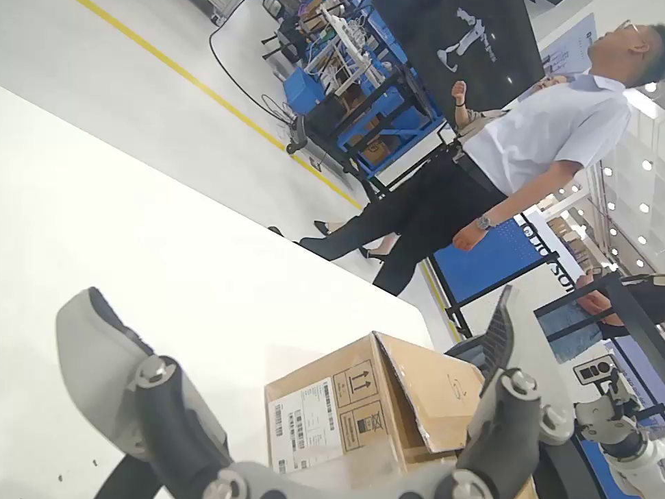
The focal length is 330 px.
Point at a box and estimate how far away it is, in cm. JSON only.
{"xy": [377, 399], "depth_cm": 28.9}
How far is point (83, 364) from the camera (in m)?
0.076
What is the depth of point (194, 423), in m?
0.071
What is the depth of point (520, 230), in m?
3.191
